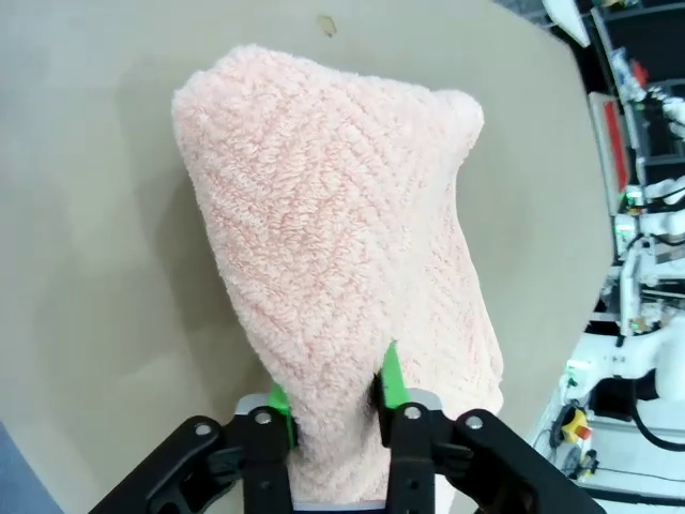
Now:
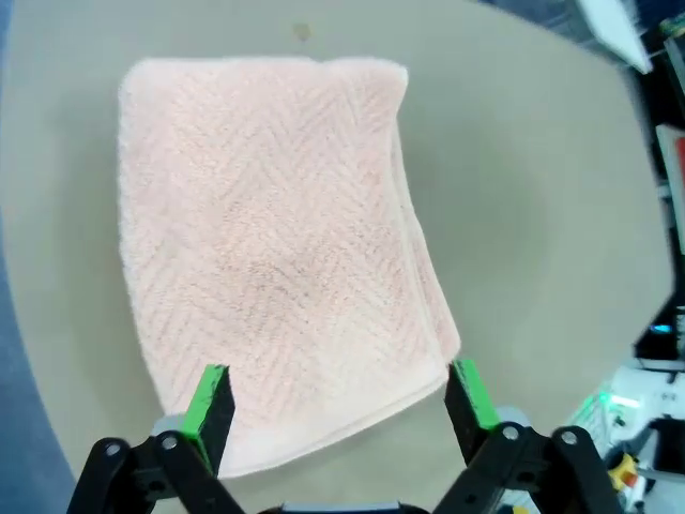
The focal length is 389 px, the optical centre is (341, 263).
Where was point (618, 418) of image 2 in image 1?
[570, 379]
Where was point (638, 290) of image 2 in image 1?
[593, 267]
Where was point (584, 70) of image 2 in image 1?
[549, 54]
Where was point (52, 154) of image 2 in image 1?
[20, 228]
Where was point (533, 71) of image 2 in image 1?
[516, 63]
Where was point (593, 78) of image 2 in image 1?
[555, 62]
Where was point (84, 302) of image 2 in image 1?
[120, 434]
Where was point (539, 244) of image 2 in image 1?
[530, 245]
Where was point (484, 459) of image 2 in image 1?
on the gripper
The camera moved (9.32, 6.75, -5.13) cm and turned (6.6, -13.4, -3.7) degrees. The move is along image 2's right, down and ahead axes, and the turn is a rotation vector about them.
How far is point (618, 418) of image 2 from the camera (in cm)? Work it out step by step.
In image 1: (570, 379)
Lens distortion: too large to triangulate
Depth ≈ 72.6 cm
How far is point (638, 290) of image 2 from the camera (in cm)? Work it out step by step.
In image 1: (593, 267)
Lens distortion: too large to triangulate
Depth ≈ 60.5 cm
